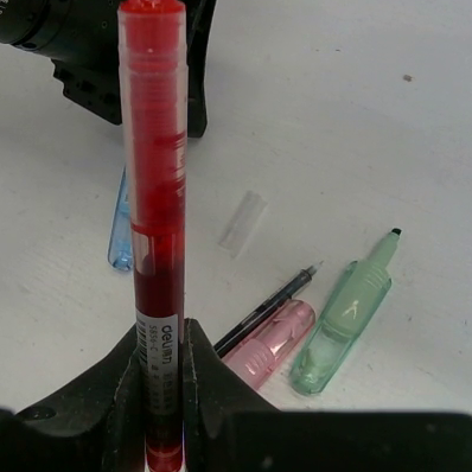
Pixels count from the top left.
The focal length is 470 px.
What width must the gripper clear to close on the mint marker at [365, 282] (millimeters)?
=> 24mm.
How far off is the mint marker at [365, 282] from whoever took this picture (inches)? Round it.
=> 11in.
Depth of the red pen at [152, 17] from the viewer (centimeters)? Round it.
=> 6cm.
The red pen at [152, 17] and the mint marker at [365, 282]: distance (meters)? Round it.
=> 0.24m.
